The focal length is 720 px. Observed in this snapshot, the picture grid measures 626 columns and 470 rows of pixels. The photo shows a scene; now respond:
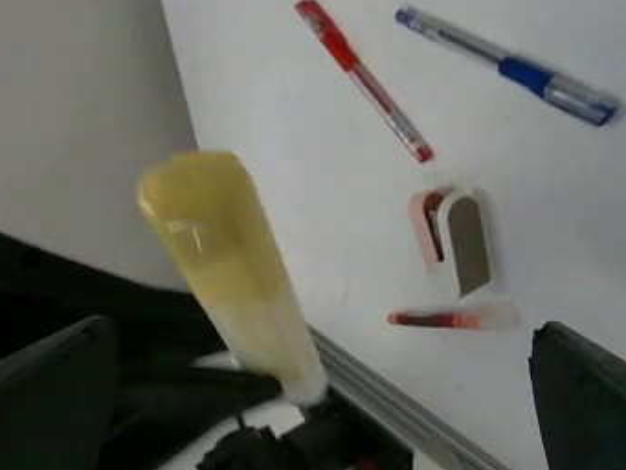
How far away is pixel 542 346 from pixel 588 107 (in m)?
0.209

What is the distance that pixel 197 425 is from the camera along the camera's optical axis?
0.226 metres

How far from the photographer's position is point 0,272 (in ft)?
0.726

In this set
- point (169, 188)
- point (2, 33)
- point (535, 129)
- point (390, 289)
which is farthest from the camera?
point (2, 33)

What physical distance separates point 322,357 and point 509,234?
339 mm

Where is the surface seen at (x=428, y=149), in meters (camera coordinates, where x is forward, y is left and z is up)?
(0.437, -0.071, 0.052)

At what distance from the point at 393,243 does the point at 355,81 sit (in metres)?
0.118

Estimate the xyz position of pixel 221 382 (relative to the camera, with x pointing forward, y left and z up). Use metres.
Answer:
(0.204, 0.026, -0.042)

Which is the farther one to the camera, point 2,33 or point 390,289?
point 2,33

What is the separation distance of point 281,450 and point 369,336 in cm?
14.2

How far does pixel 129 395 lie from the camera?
20.9cm

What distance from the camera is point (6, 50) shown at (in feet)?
2.355

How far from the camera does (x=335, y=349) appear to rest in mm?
673

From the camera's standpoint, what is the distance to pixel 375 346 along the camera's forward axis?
0.600m

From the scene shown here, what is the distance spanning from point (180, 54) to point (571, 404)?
2.205 feet

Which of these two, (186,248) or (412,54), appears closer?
(186,248)

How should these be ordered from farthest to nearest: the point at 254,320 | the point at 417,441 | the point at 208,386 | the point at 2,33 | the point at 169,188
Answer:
the point at 2,33 > the point at 417,441 > the point at 208,386 > the point at 254,320 > the point at 169,188

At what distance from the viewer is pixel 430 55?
40.5 centimetres

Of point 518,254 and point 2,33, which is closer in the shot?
point 518,254

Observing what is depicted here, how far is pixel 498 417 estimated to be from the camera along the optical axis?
478 millimetres

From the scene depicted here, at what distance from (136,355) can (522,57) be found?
231 millimetres

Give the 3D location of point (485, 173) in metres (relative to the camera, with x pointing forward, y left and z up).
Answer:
(0.401, -0.097, 0.034)

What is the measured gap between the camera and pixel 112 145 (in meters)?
0.796
